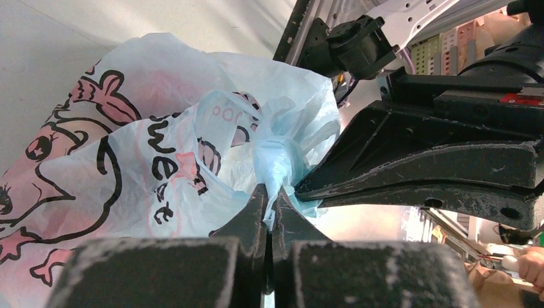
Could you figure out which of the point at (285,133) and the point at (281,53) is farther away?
the point at (281,53)

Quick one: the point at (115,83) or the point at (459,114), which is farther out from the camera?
the point at (115,83)

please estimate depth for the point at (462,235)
about 814 mm

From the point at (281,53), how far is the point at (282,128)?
about 351 mm

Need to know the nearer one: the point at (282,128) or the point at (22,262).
the point at (282,128)

